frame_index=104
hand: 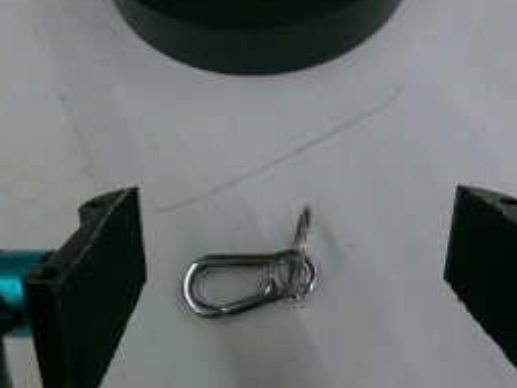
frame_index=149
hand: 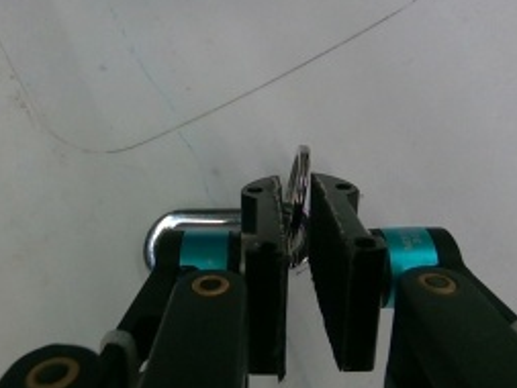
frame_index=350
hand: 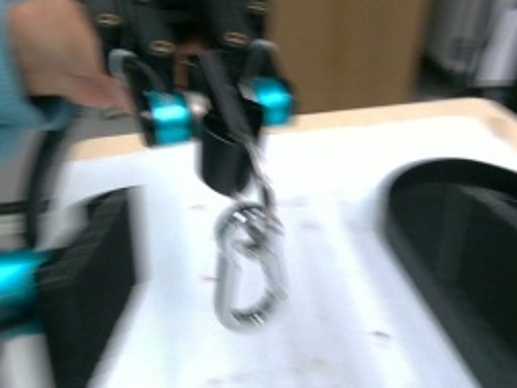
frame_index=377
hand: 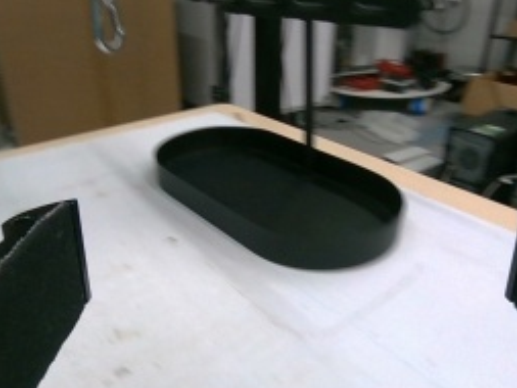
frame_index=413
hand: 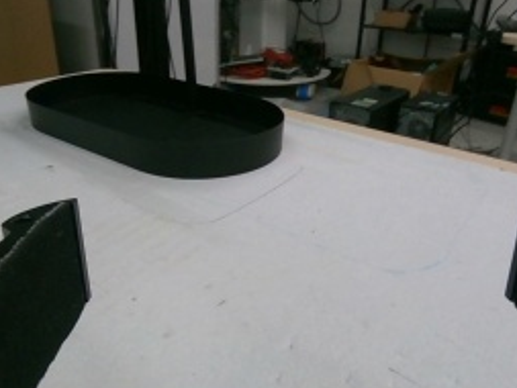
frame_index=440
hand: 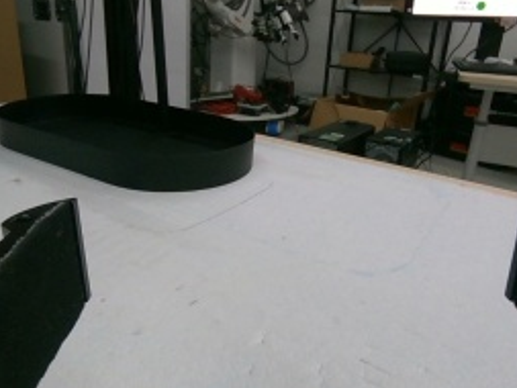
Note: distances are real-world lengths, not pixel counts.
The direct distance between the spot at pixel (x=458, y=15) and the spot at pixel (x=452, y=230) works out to 146 cm.
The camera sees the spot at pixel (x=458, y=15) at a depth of 151 cm.
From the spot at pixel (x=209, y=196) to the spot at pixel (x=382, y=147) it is 147 cm.
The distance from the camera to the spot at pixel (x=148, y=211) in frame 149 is 13 cm.
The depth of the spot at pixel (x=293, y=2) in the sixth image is 309 cm.
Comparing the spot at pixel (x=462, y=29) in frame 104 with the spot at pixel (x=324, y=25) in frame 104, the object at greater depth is the spot at pixel (x=462, y=29) in frame 104.
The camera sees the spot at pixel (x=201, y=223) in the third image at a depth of 41 cm.
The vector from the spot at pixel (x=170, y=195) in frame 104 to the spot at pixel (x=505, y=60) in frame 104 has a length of 15 cm.
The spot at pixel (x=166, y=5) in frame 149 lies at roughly 14 cm from the camera.
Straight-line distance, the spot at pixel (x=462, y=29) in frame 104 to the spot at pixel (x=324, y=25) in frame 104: 7 cm.
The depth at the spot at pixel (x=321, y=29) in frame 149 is 14 cm.
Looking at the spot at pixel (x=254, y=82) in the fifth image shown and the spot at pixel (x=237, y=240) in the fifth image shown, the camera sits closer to the spot at pixel (x=237, y=240) in the fifth image shown.
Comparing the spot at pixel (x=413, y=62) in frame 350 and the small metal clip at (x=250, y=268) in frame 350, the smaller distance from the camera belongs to the small metal clip at (x=250, y=268) in frame 350.
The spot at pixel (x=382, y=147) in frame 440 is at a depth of 170 cm.
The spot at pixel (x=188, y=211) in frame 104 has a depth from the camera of 17 cm.
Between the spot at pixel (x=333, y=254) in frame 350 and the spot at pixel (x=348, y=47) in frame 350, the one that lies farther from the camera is the spot at pixel (x=348, y=47) in frame 350.
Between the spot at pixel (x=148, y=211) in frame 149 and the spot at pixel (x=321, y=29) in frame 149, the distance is 8 cm.
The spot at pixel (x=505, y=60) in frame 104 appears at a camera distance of 19 cm.
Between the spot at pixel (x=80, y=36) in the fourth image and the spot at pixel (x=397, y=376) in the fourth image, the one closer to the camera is the spot at pixel (x=397, y=376) in the fourth image.
